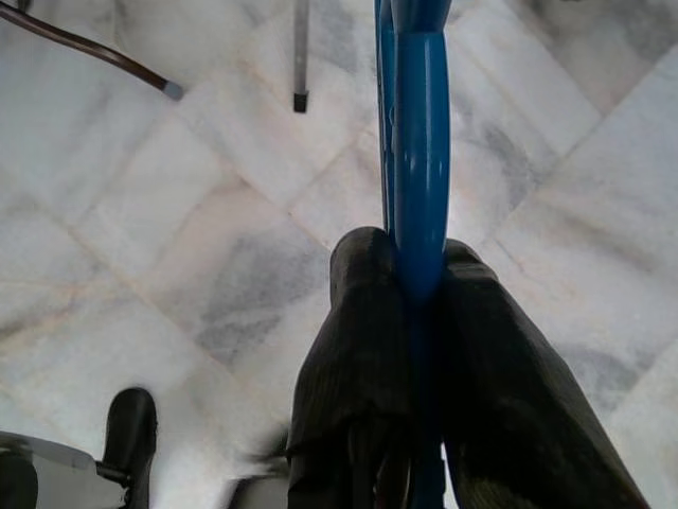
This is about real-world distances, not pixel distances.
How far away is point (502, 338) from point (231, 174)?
690mm

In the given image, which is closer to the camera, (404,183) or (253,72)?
(404,183)

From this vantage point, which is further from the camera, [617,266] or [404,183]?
[617,266]

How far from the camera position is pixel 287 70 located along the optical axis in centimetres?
74.1

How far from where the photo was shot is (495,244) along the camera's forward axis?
71.4cm

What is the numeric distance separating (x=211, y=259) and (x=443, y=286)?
64.6 cm

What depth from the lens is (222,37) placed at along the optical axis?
2.449 feet

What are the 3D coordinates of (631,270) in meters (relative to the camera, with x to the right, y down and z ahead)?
(0.486, 0.038, 0.715)

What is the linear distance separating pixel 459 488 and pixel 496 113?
0.79 m

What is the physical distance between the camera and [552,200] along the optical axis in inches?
28.77

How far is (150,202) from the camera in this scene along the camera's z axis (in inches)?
27.20

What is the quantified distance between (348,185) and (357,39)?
27.1 centimetres

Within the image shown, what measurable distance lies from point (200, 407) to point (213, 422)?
0.03 m

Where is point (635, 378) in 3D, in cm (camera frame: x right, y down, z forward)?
(47.3, 21.0, 68.9)

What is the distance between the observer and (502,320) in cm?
6.3

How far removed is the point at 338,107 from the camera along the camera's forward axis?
735 mm

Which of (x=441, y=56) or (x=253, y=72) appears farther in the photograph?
(x=253, y=72)

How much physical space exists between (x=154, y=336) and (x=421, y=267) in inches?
26.37

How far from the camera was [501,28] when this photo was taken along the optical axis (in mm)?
792

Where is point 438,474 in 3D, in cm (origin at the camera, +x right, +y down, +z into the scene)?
(1.6, 3.7, 6.9)

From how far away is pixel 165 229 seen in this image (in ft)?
2.24
